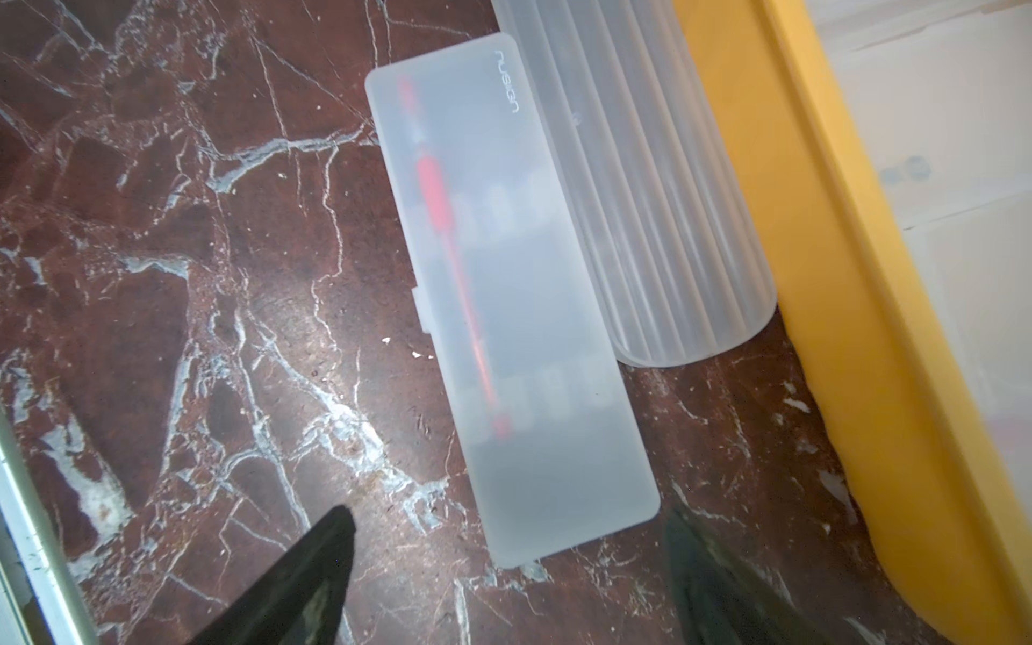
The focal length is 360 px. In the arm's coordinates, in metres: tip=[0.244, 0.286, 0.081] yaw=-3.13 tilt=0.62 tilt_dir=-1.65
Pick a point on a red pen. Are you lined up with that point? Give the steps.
Red pen: pixel (446, 223)
Where the gripper would land, going straight down: (501, 479)
Offset right in the image ≈ -0.024 m
Offset up in the image ≈ 0.095 m
Image right, in the arm's axes = (cos(yaw), sin(yaw)) = (cos(-3.13), sin(-3.13)) = (-1.000, -0.012)
Image up, in the arm's axes = (-sin(yaw), cos(yaw)) = (0.012, -1.000)
Move = offset right × image right + offset up × image up = -0.024 × (-1.000, -0.012) + 0.095 × (0.012, -1.000) = (0.025, -0.095) m
Goal = tip + move = (0.244, 0.286) + (0.025, -0.095) = (0.269, 0.191) m
Distance to move = √(0.025² + (-0.095)²) = 0.098 m
Lined up (within 0.02 m)? 0.098 ≥ 0.02, so no
